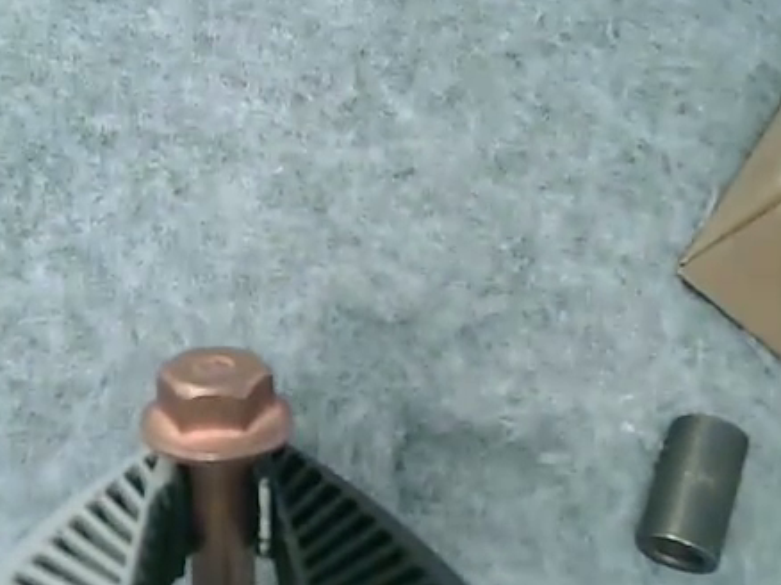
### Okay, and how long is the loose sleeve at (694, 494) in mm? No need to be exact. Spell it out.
thirty-nine millimetres

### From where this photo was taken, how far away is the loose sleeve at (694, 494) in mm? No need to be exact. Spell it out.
one hundred eighty-eight millimetres

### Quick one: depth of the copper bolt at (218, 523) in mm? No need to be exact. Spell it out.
one hundred twenty millimetres

